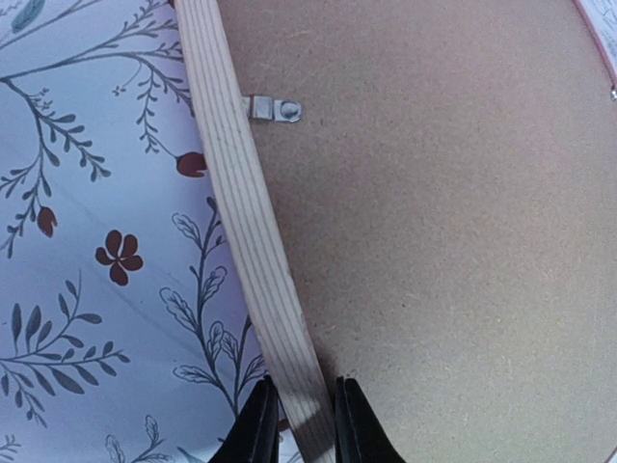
What's the z-distance of the spot at [467, 91] from the camera? (in inches) Answer in a sentence.
From the lens, the spot at [467, 91] is about 4.8 inches away.
Where along the depth axis is the spot at [445, 83], counting from the camera? (in inches) Answer in a sentence.
As far as I can tell, the spot at [445, 83] is 4.7 inches from the camera.
Determine whether the spot at [122, 201] is located at a distance greater than 8 inches from the camera. Return a boolean.
False
Of the two, the spot at [210, 155] and the spot at [371, 213], which one is farther back? Answer in a sentence.
Looking at the spot at [210, 155] and the spot at [371, 213], the one further back is the spot at [371, 213].
Next, the distance between the spot at [445, 83] and the spot at [467, 91]. (in inches) Answer in a sentence.
From the spot at [445, 83] to the spot at [467, 91] it is 0.5 inches.
Given 8.8 inches, is the spot at [197, 289] nearer the camera than that? Return a boolean.
True
How far is the spot at [36, 81] from where the picture was taken? (in inches) Answer in a sentence.
The spot at [36, 81] sits 3.5 inches from the camera.
